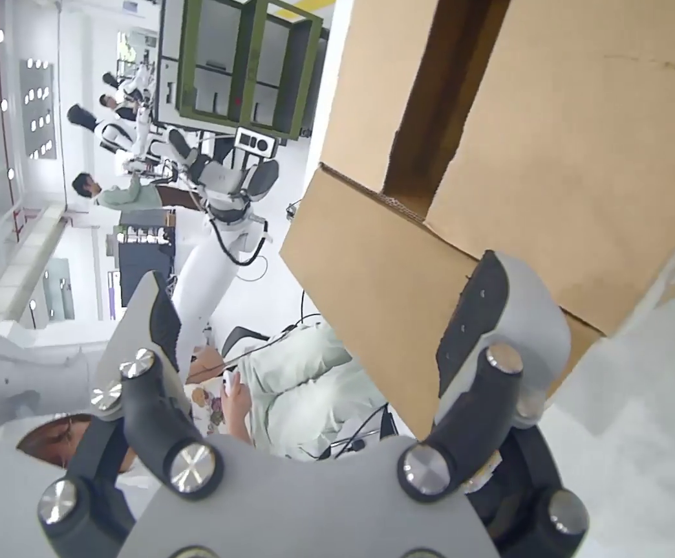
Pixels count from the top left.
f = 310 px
Checking: how far is the box at x=568, y=119 from my camera right now? Reply in plain English. Around 14.4 cm.
distance the box at x=568, y=119 and the surface at x=549, y=260
Reply in plain English. ~7.2 cm
distance camera the surface at x=470, y=201
Reply in plain English. Its depth is about 19.2 cm.
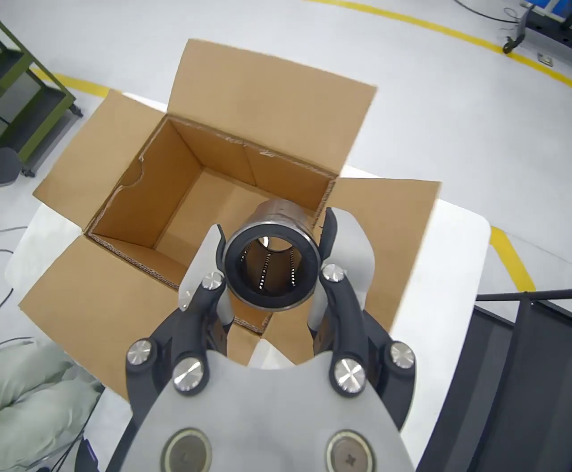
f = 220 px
Checking: how far is the hollow grey metal cylinder at x=273, y=272 from my camera right now? Reply in plain English. Around 12.5 cm.
distance the hollow grey metal cylinder at x=273, y=272 and the surface at x=373, y=176
Reply in plain English. ~42.3 cm
distance camera the surface at x=468, y=33
Reply in plain English. Its depth is about 146.1 cm.
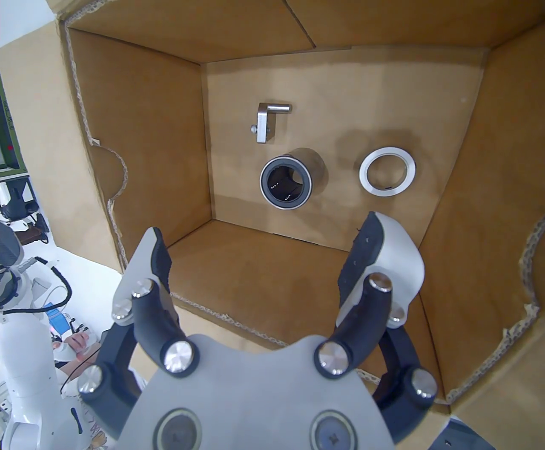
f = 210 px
Checking: how far is the small bracket at x=262, y=124 from my camera right now? Reply in plain English. Around 21.8 cm.
distance the small bracket at x=262, y=124 and the surface at x=70, y=247
Reply in plain English. ~27.3 cm
distance camera the metal tube at x=286, y=183
Reply in plain English. Its depth is about 22.8 cm.
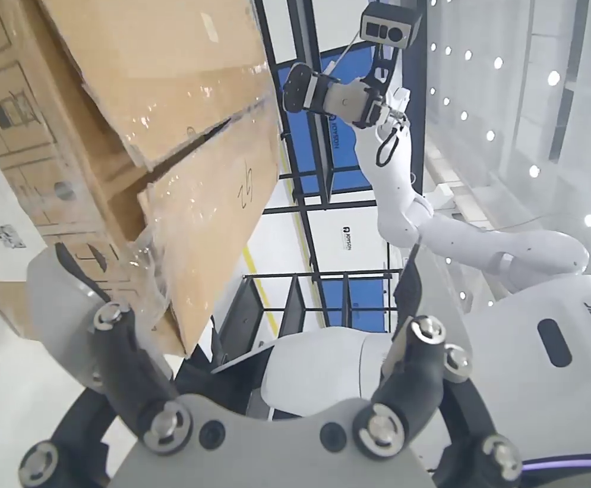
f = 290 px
Checking: how far is the surface at x=443, y=7 from my camera right now? Reply in plain English. Around 441.3 cm.
distance the surface at x=21, y=337 and the surface at x=552, y=302
Reply in plain English. ~61.2 cm
distance camera the surface at x=261, y=191
Reply in plain English. Its depth is about 32.6 cm.
